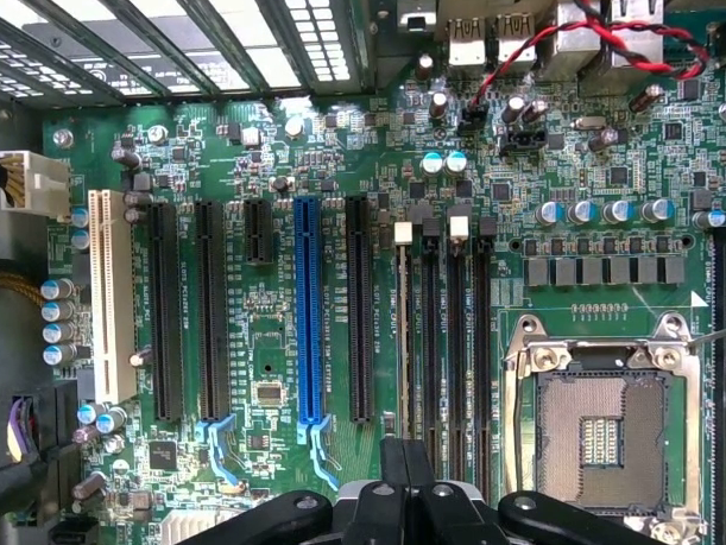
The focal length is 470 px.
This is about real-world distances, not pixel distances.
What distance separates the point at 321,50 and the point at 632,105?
0.122 m

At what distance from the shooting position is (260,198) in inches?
7.46

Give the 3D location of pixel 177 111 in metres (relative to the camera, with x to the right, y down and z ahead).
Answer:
(-0.078, -0.068, 0.197)

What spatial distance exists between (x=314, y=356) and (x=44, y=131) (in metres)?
0.151

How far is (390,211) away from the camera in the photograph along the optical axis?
0.628ft

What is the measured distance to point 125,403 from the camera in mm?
200

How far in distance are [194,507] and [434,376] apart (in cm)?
11.8

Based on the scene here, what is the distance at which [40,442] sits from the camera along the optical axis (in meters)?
0.179

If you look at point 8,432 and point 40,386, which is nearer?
point 8,432

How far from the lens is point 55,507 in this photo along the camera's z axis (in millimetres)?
187

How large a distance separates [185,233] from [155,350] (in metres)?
0.051

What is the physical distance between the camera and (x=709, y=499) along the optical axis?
0.599 feet

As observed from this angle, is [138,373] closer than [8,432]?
No

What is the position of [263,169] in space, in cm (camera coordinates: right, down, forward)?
(-4.1, -4.3, 19.5)

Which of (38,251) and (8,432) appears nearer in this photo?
(8,432)

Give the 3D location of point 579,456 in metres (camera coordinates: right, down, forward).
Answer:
(0.087, 0.074, 0.185)

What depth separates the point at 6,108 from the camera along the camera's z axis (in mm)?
191

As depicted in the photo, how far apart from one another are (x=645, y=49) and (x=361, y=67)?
0.095 m

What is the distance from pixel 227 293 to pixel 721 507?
8.57 inches

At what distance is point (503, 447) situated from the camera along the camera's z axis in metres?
0.187

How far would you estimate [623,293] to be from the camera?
0.184 m
